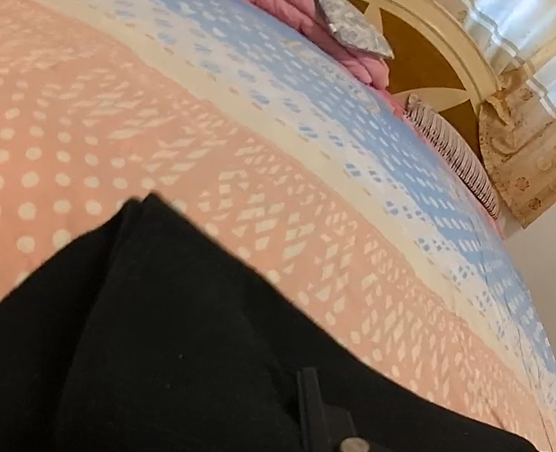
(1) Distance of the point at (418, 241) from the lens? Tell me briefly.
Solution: Its depth is about 0.446 m.
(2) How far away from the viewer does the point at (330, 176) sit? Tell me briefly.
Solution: Around 0.376 m.
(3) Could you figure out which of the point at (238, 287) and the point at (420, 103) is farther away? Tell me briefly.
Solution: Probably the point at (420, 103).
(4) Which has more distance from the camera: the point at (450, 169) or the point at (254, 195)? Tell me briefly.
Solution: The point at (450, 169) is the more distant one.
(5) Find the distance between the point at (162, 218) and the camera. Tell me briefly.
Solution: Approximately 0.169 m.
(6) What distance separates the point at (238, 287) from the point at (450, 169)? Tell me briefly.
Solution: Approximately 1.390 m.
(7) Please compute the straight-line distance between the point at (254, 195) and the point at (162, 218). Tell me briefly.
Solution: Looks like 0.104 m.
